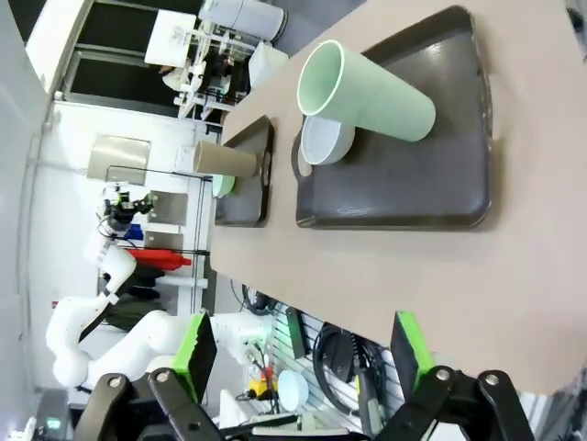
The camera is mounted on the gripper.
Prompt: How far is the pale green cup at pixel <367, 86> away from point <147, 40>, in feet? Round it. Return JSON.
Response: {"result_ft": 16}

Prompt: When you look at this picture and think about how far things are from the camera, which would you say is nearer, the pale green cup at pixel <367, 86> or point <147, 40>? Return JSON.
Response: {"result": "pale green cup at pixel <367, 86>"}

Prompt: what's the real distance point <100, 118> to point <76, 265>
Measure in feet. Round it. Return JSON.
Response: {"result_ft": 6}

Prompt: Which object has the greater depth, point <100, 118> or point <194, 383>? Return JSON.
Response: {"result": "point <100, 118>"}

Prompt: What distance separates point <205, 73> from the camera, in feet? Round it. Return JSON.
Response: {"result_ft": 9}

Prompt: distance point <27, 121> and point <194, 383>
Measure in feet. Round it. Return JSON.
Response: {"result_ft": 13}

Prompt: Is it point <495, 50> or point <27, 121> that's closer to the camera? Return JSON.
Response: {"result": "point <495, 50>"}

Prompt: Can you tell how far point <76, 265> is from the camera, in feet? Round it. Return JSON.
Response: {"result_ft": 11}

